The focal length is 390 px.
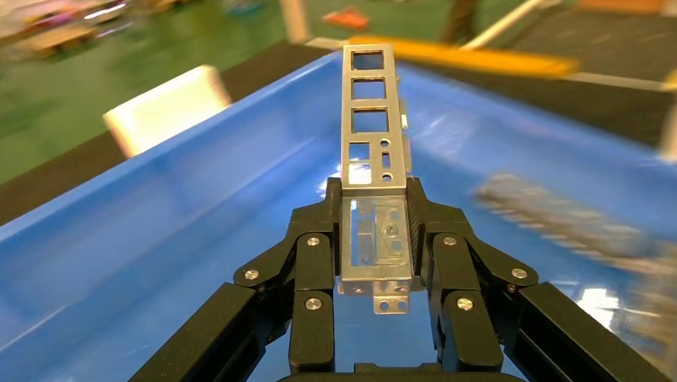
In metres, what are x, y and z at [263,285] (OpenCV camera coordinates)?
(-0.020, 0.025, 0.105)

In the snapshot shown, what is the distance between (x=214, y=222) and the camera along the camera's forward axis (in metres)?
0.314

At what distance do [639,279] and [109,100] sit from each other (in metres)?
3.345

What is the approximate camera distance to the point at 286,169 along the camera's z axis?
35.4cm

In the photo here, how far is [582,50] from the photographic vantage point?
3.681 ft

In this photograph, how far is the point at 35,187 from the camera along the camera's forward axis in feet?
1.414

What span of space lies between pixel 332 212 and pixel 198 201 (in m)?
0.207

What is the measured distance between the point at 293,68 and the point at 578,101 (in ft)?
1.271

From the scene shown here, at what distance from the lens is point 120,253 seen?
0.928 ft

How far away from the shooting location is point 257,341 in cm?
10.5

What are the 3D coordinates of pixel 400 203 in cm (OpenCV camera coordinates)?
(2.5, 0.5, 15.8)

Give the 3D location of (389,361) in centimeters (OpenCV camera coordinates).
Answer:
(3.0, 10.1, 23.1)

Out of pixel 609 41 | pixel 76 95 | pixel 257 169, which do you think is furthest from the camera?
pixel 76 95

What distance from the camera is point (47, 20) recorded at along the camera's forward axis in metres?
3.642

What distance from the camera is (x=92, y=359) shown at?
24.2 centimetres

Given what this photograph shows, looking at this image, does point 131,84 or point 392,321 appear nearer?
point 392,321

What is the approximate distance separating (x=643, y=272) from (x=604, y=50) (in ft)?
3.739

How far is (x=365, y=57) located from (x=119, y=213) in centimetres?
19.6

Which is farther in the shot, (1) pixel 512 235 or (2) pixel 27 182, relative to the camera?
(2) pixel 27 182

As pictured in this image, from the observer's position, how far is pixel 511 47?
1.156 meters

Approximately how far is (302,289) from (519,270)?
5.9 centimetres

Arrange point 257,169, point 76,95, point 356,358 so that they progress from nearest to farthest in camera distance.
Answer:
point 356,358 < point 257,169 < point 76,95

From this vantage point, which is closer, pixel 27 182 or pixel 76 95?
pixel 27 182
